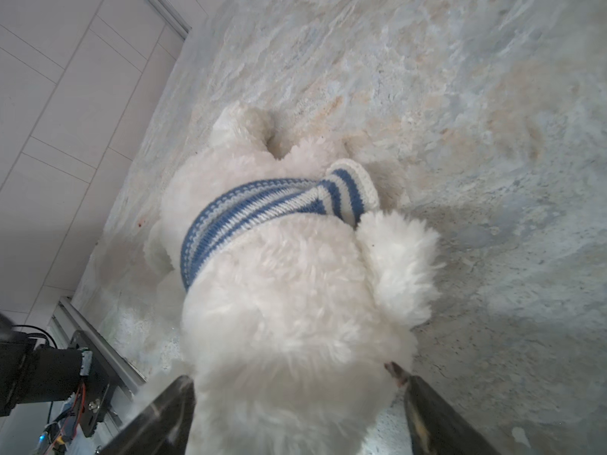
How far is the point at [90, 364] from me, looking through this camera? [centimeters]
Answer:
34.3 centimeters.
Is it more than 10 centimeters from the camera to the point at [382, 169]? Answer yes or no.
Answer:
Yes.
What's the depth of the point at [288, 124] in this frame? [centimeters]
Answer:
30.3 centimeters.
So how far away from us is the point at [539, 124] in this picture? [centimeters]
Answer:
16.1 centimeters.
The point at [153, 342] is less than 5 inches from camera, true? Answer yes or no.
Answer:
No.
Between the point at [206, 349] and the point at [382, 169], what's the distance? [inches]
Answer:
6.8 inches.
